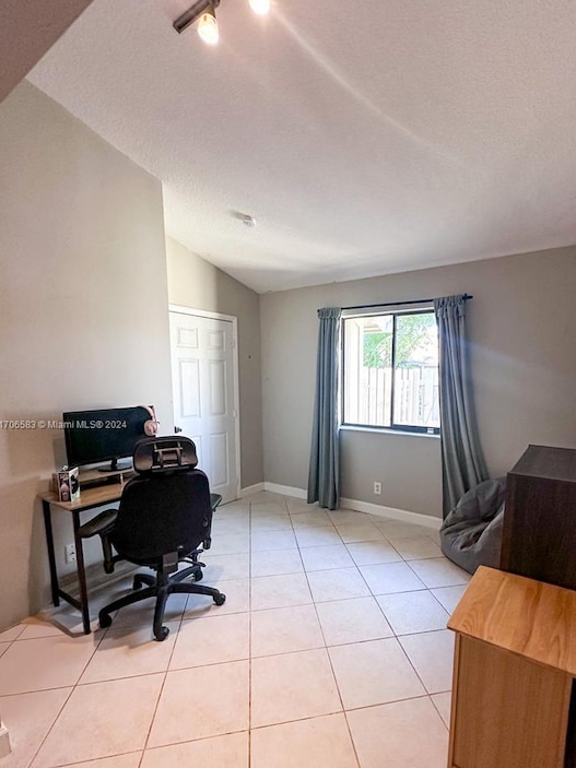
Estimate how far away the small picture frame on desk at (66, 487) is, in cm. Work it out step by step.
Endpoints: (66, 466), (66, 502)
Real size: about 20.6 cm
Apparent size = 502 - 466 = 36 px
Focal length: about 370 px
Depth = focal length * real size / apparent size = 370 * 20.6 / 36 = 211.7 cm
